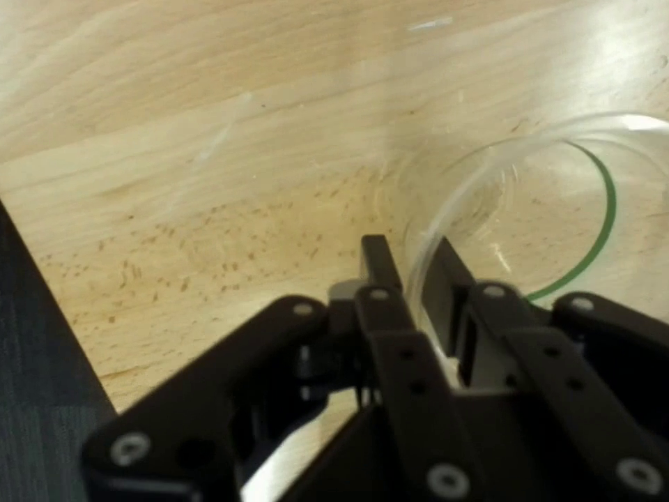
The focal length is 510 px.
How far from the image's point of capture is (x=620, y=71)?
8.29 inches

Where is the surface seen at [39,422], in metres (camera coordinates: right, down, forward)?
(-0.698, 0.405, 1.202)

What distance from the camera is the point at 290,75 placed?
0.195 metres

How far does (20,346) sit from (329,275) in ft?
3.829

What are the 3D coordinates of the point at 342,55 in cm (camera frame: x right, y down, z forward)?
(0.3, -7.4, 19.4)

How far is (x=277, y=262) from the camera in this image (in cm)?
22.0

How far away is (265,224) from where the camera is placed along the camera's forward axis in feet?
0.701

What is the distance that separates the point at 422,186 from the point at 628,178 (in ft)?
0.310

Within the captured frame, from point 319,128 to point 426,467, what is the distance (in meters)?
0.156

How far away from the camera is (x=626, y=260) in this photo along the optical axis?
243 millimetres

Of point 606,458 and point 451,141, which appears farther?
point 451,141

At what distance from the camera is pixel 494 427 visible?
0.086 m

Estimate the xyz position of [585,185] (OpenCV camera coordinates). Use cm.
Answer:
(11.1, -2.9, 22.7)

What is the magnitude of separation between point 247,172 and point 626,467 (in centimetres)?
16.6

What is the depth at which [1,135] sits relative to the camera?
0.191m

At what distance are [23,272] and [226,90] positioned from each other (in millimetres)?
1088

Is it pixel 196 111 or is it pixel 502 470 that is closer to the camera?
pixel 502 470

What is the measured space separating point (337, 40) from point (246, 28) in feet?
0.111

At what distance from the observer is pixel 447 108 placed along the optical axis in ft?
0.676

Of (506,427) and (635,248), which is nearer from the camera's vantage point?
(506,427)

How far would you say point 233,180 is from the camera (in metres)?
0.206
